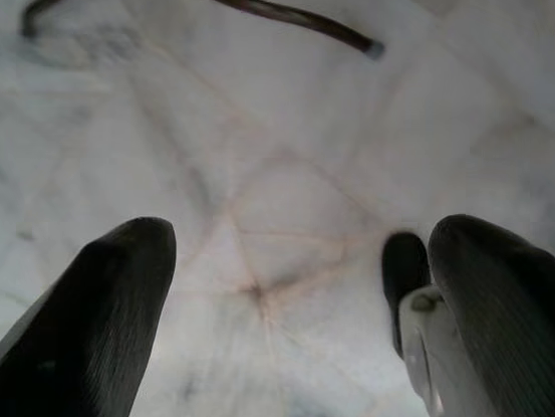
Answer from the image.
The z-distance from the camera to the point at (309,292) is 671 mm.
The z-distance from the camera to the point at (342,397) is 663 mm.
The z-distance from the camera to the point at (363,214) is 653 mm.
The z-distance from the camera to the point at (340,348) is 662 mm.
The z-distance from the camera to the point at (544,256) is 72 mm.
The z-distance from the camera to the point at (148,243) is 85 mm.
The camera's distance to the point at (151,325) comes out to 88 mm.
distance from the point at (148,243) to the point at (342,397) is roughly 665 mm
